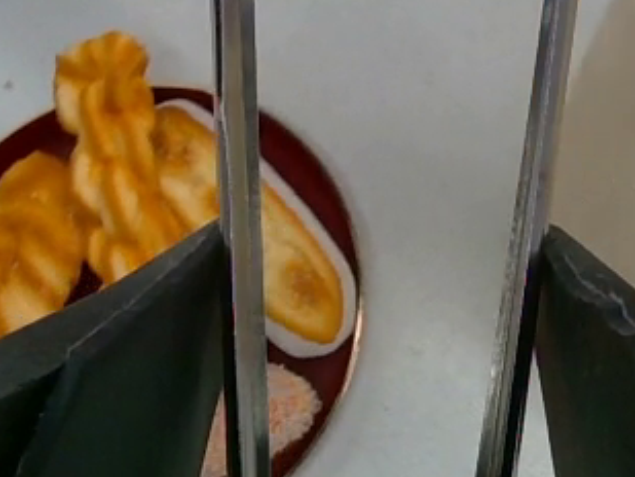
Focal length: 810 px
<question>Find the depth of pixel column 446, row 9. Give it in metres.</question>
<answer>0.580</answer>
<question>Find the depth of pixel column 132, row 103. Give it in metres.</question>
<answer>0.518</answer>
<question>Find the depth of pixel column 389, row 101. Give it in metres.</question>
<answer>0.569</answer>
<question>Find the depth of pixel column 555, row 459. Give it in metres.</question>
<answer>0.123</answer>
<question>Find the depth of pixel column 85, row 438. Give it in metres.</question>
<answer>0.089</answer>
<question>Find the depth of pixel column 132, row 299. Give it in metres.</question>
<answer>0.108</answer>
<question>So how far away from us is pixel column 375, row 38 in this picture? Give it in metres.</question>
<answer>0.584</answer>
